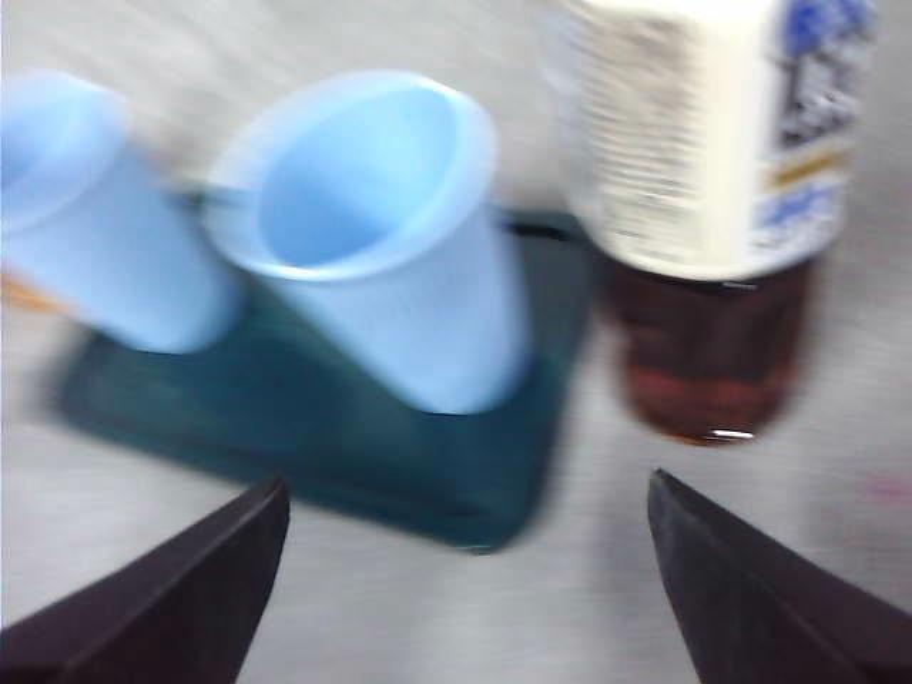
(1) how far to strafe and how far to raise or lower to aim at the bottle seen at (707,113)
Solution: 42 mm to the right, 68 mm up
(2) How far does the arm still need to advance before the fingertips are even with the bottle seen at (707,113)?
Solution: roughly 19 mm
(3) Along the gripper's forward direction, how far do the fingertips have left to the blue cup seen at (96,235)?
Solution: roughly 148 mm
